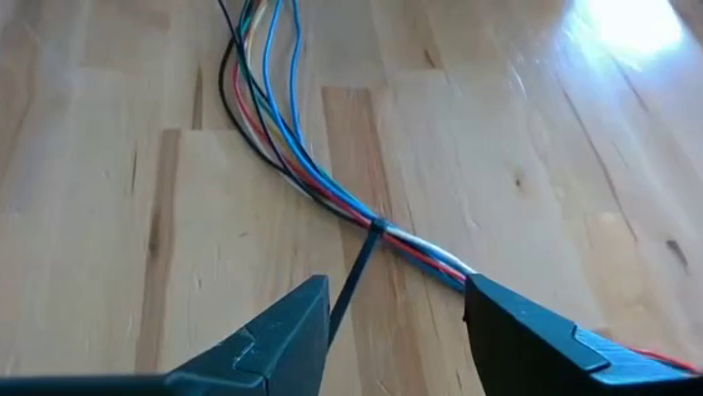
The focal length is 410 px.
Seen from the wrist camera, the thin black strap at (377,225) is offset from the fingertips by 0.1 in left.
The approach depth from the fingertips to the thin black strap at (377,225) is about 3.7 in.
